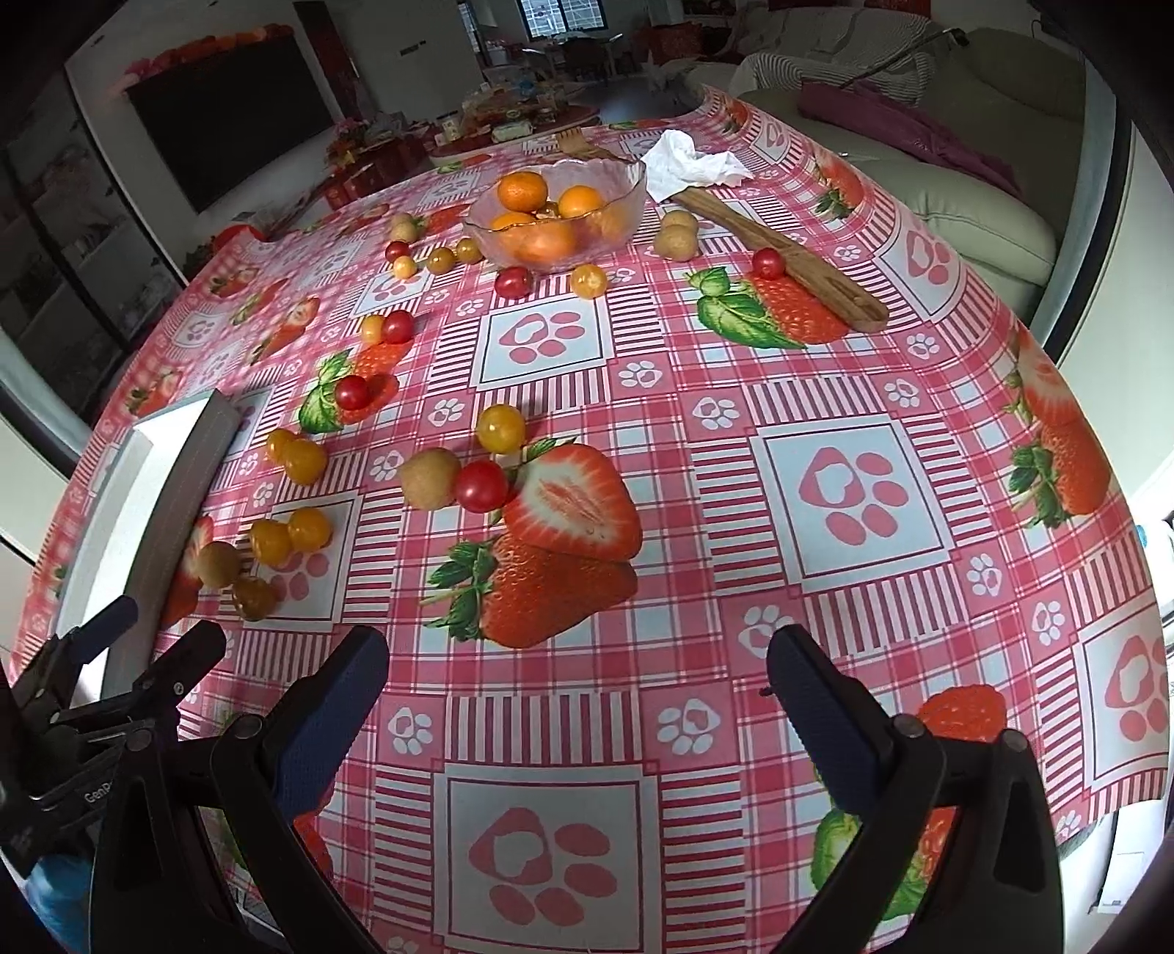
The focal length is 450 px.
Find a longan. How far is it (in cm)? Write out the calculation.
Location: (429, 478)
Opposite edges: (421, 509), (433, 447)
Span in pixels = sqrt((433 - 421)^2 + (509 - 447)^2) = 63 px
Physical span ≈ 2.6 cm
Depth = focal length * physical span / span in pixels = 450 * 2.6 / 63 = 18.6 cm
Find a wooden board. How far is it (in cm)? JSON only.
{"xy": [791, 253], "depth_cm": 22.5}
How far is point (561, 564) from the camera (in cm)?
16.4
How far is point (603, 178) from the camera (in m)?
0.275
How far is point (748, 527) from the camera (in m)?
0.157
